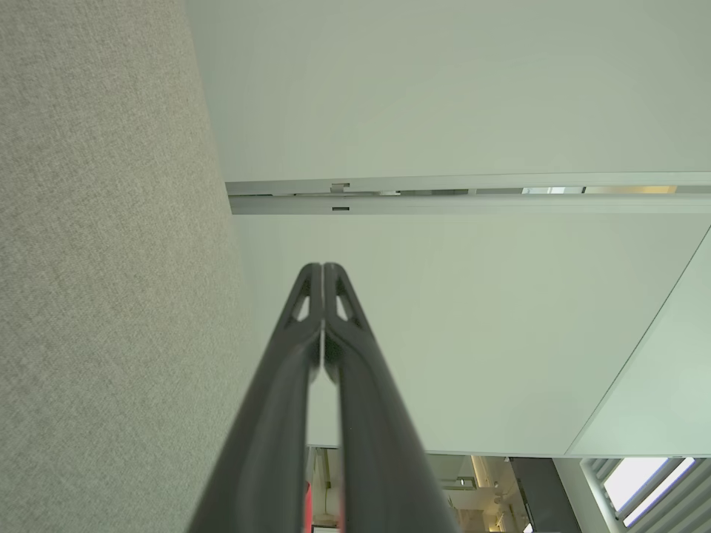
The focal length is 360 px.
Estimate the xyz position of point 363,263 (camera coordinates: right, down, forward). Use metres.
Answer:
(0.017, -0.008, 0.805)

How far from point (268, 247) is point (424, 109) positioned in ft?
1.350

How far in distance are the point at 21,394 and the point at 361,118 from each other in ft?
1.975

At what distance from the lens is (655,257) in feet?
2.644

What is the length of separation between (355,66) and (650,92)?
0.498 meters

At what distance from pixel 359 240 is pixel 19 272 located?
0.657 metres

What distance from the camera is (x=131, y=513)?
0.211m

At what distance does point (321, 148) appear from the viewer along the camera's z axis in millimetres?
654

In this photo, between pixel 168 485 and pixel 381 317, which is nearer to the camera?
pixel 168 485

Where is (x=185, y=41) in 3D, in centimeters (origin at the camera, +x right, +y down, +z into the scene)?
(-15.0, -20.2, 29.5)

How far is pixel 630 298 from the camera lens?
2.839ft

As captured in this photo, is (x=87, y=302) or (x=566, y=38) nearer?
(x=87, y=302)

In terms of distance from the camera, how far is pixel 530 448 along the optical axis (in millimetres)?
1198

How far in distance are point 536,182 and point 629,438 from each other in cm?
96.3

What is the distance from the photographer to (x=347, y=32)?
1.801ft

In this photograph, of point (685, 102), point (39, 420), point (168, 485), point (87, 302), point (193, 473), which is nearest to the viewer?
point (39, 420)

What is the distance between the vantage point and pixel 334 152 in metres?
0.660

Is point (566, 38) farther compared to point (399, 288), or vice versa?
point (399, 288)

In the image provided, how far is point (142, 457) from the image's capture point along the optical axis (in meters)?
0.223

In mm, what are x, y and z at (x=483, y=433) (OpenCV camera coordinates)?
(388, 507, 1151)

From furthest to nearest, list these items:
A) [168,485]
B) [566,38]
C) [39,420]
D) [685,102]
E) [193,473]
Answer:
[685,102] → [566,38] → [193,473] → [168,485] → [39,420]

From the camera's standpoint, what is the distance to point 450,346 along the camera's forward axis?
37.39 inches

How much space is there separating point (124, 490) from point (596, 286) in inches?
36.63
